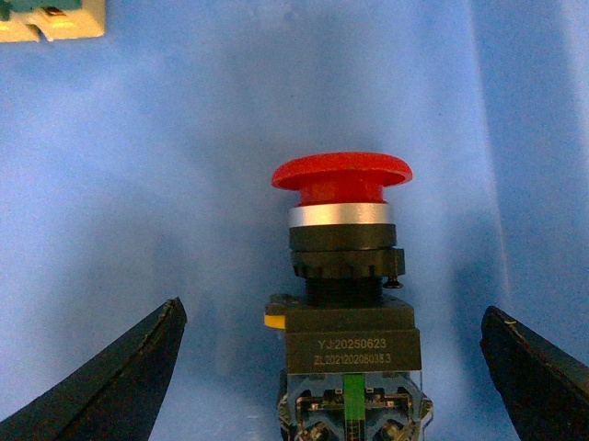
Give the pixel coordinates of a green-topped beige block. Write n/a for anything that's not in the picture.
(51, 18)

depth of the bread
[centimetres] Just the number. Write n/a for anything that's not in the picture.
n/a

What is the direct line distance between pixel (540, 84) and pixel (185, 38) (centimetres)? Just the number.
11.6

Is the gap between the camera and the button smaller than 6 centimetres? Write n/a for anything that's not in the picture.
no

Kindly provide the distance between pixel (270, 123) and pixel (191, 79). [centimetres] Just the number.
3.2

